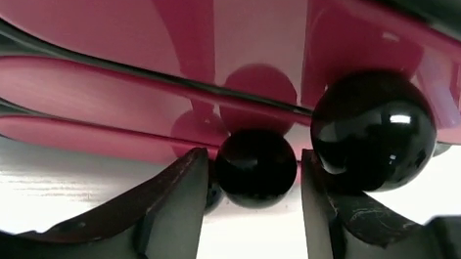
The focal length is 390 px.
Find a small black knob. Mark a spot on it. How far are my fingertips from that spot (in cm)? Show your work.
Where the fingertips would meet: at (252, 157), depth ≈ 14.9 cm
Small black knob: at (373, 125), depth ≈ 8.8 cm
Forward = object depth − fingertip depth = 8.8 − 14.9 = -6.1 cm
Right of the fingertips ≈ 3.0 cm
Down from the fingertips ≈ -1.4 cm
Straight-line distance = √(forward² + right² + down²) = √((-6.1)² + 3.0² + (-1.4)²) = 6.9 cm
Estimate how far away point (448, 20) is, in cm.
7.7
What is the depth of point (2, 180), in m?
0.181
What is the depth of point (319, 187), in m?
0.106
